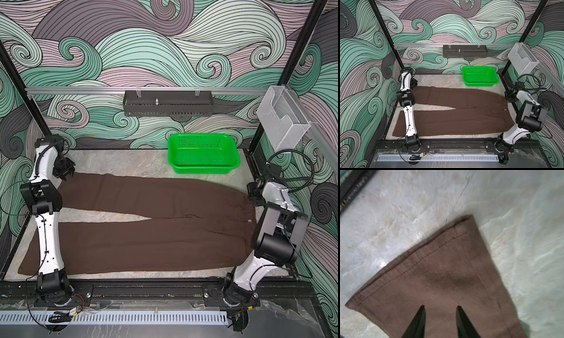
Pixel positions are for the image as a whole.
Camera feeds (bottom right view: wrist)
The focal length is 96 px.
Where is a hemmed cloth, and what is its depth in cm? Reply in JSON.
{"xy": [446, 270], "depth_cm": 13.7}
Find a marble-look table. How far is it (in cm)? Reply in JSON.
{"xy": [394, 226], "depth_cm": 11.8}
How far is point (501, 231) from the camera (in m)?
0.121
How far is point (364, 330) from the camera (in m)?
0.174
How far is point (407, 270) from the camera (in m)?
0.136
